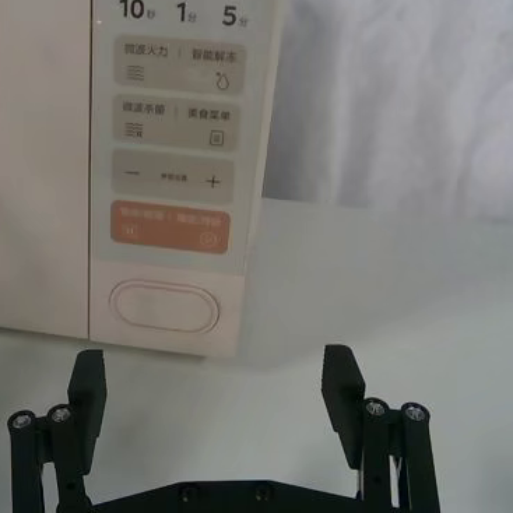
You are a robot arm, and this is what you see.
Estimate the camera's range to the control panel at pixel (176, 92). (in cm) It's roughly 24.7 centimeters from the lens.
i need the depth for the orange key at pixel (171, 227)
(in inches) It's roughly 10.6 inches from the lens.
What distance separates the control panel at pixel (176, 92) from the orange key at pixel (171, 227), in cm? Approximately 6.6 centimeters.
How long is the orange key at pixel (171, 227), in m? Estimated 0.058 meters.
